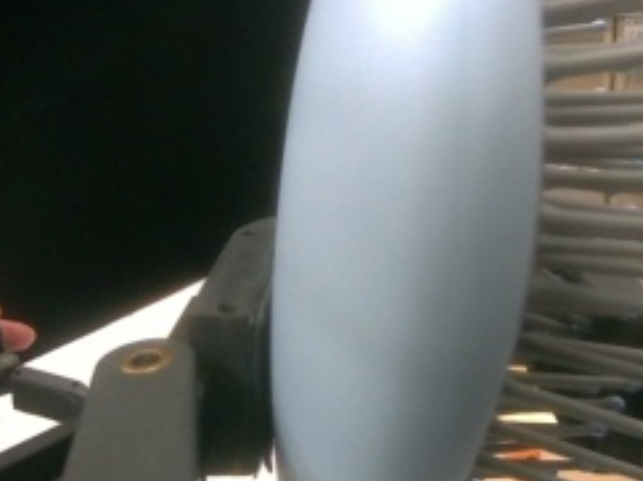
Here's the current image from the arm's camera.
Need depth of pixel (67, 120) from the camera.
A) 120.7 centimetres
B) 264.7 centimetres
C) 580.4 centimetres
A
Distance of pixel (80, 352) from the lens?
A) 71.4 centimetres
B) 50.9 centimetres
B
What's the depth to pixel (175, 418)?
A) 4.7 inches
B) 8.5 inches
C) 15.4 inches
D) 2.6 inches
D
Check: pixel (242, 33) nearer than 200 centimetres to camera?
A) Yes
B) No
A
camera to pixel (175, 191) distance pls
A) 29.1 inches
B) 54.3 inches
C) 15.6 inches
B
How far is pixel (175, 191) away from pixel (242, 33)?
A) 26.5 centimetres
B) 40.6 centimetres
B
